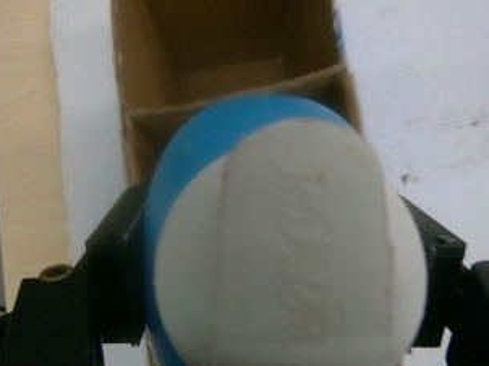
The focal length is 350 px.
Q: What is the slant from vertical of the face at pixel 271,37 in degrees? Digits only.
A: 2
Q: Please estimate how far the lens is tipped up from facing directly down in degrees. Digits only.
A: 9
